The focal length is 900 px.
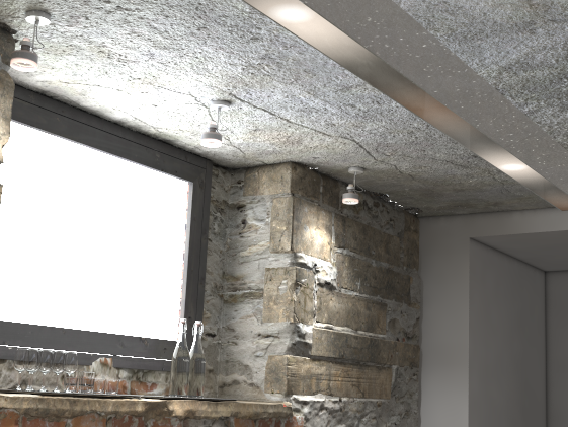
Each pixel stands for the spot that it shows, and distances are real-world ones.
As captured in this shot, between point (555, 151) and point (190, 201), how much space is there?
6.96 feet

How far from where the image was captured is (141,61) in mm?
2938

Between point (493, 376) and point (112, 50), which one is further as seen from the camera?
point (493, 376)

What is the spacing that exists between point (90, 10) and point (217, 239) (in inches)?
68.8

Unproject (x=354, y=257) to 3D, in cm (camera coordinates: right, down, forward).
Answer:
(35, 22, 447)

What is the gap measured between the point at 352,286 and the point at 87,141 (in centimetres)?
159

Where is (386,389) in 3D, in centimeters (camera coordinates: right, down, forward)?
(53, 91, 465)

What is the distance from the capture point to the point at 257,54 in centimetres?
283

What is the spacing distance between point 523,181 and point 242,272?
2163mm

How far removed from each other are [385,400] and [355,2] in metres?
3.54

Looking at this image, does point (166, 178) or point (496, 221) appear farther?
point (496, 221)

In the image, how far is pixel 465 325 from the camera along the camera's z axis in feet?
16.1

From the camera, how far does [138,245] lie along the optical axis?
3726mm

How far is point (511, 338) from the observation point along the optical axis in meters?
5.47

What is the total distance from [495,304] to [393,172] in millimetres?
1478

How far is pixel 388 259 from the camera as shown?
188 inches

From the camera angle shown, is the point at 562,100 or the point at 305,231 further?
the point at 305,231

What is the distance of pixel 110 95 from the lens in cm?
329

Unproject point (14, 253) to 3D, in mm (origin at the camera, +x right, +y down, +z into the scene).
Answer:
(-955, 140, 3187)

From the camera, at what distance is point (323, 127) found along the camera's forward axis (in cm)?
355

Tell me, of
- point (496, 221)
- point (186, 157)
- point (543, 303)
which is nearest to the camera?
point (186, 157)

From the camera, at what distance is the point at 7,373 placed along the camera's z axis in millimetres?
3101

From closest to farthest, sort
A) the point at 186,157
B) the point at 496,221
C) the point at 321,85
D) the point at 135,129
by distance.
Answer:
1. the point at 321,85
2. the point at 135,129
3. the point at 186,157
4. the point at 496,221
